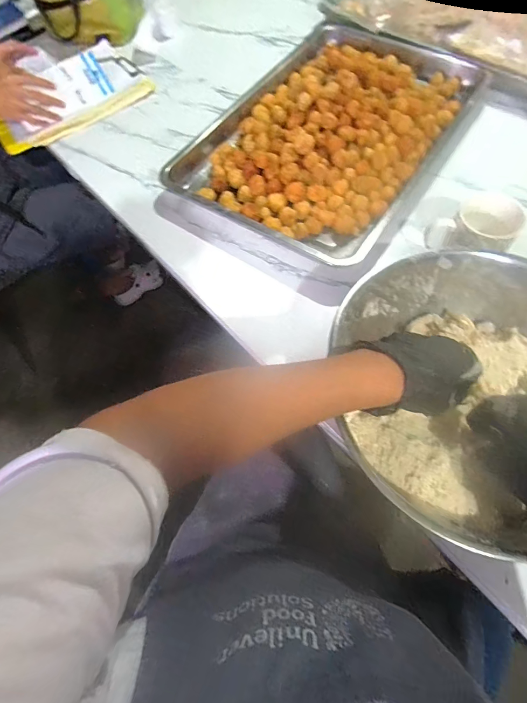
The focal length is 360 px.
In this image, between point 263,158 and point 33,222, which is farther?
point 33,222

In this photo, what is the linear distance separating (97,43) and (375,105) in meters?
0.754

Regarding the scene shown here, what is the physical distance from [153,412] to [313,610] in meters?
0.160

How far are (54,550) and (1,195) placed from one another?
103.4 cm

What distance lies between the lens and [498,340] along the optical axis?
44.7cm

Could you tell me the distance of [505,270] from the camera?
1.391 feet

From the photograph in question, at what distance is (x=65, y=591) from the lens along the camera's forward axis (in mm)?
153

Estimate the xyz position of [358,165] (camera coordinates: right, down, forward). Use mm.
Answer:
(161, -315, 609)

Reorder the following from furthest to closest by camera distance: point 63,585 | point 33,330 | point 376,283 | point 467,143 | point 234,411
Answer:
1. point 33,330
2. point 467,143
3. point 376,283
4. point 234,411
5. point 63,585

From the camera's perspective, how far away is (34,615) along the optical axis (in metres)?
0.141

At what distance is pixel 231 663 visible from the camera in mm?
180

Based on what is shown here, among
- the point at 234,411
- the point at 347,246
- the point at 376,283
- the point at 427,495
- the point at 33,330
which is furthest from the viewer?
the point at 33,330

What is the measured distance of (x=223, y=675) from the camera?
0.174 meters

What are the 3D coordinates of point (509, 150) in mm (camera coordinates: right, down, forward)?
(456, -372, 665)

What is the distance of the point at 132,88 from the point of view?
32.07 inches

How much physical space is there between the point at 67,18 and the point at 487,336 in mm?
1154

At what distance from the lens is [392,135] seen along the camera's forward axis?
65.4cm

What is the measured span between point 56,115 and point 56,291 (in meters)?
0.563

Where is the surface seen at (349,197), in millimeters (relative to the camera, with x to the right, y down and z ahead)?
(146, -261, 607)

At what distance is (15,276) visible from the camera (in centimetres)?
100.9

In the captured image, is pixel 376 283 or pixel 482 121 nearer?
pixel 376 283

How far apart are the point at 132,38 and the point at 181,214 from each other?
2.143 ft
